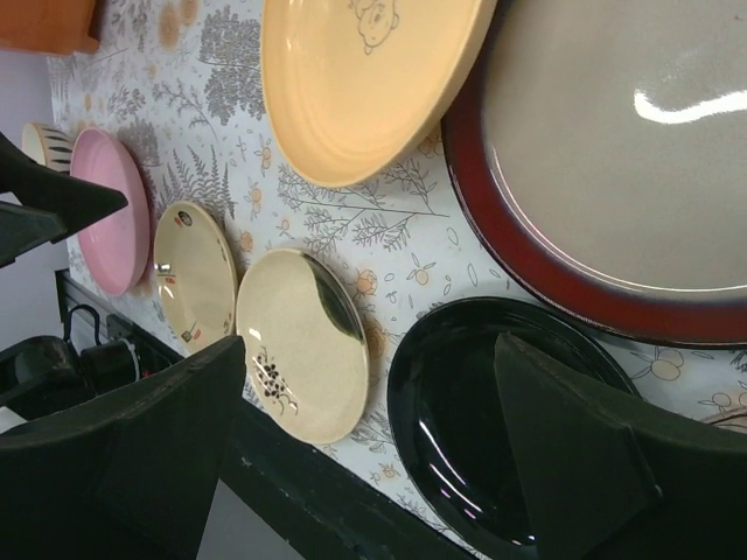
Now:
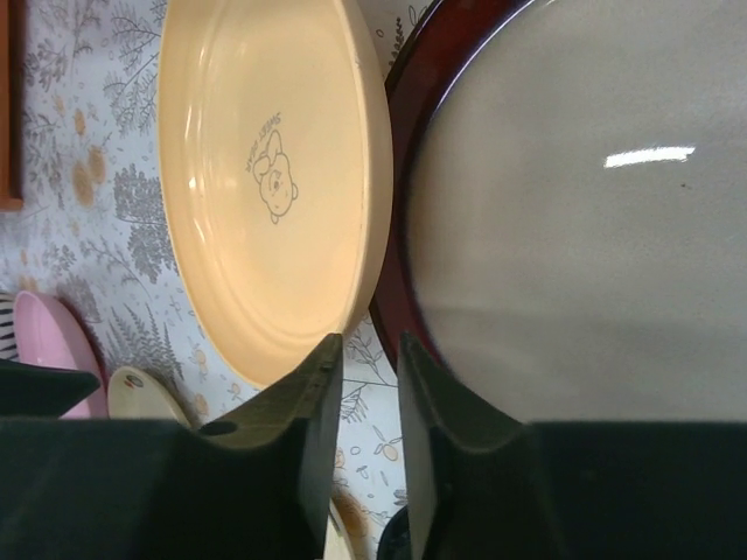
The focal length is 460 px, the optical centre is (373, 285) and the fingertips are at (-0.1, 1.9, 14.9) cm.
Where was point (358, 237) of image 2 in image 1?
[449, 60]
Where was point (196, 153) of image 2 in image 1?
out of view
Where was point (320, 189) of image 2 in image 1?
[421, 17]
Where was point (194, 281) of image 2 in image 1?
[274, 100]
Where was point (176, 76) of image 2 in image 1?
out of view
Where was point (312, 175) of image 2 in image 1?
[416, 5]
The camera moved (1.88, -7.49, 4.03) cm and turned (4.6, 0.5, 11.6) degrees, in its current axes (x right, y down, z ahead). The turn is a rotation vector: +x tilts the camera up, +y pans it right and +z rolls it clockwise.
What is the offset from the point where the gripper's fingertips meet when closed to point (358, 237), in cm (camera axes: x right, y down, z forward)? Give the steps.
Same point in image 1: (449, 60)
Lens distortion: small
With the camera's turn undone = (449, 60) rotated by (-4.6, -0.5, -11.6) degrees = (401, 94)
Parallax in y = 94 - 237 = -143 px
Pixels from centre = 94 - 285 = -191 px
Depth = (focal length × move down - pixels from centre × move ahead) / parallax = (460 × (-7.49) - (-191) × 4.03) / (-143) = (-3445.4 - (-769.73)) / (-143) = -2675.67 / (-143) = 18.7 cm
Right of the camera = (x - centre x) × depth / focal length = (358 - 373) × 18.7 / 460 = -0.6 cm
Down from the camera = (y - centre y) × depth / focal length = (237 - 285) × 18.7 / 460 = -2.0 cm
Offset = (right, down, depth) - fingertips = (-0.6, -2.0, 18.7) - (-0.1, 1.9, 14.9) = (-0.5, -3.9, 3.8) cm
Would closing now pinch that exact spot? no
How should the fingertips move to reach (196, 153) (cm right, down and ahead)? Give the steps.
Same point in image 1: out of view, so can't triangulate
Estimated depth ≈ 26.7 cm
Right of the camera = (x - centre x) × depth / focal length = (196 - 373) × 26.7 / 460 = -10.3 cm
Down from the camera = (y - centre y) × depth / focal length = (153 - 285) × 26.7 / 460 = -7.7 cm
Offset = (right, down, depth) - fingertips = (-10.3, -7.7, 26.7) - (-0.1, 1.9, 14.9) = (-10.2, -9.6, 11.8) cm
Would closing now pinch that exact spot? no
